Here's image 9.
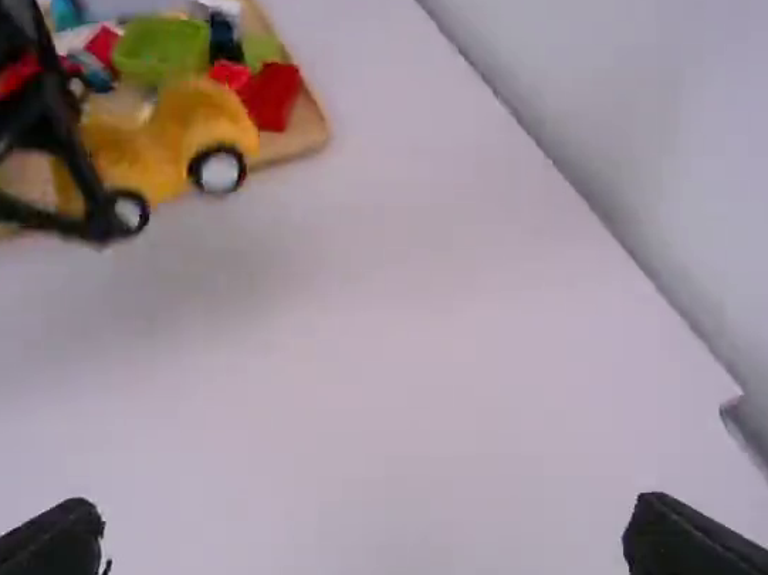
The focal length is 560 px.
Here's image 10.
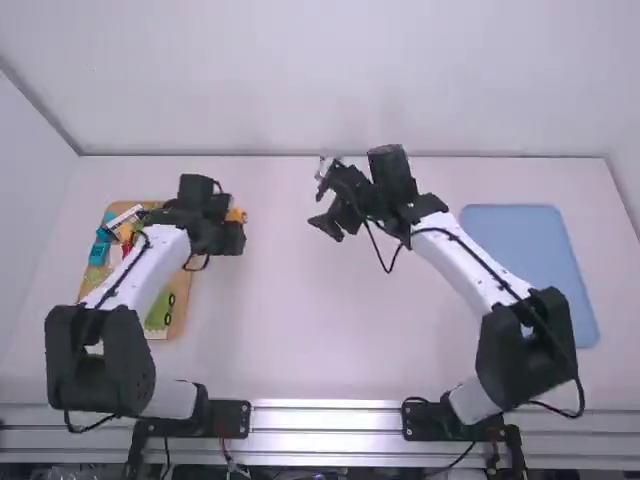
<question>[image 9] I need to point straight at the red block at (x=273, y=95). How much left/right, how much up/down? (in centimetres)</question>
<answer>8 cm left; 4 cm up</answer>
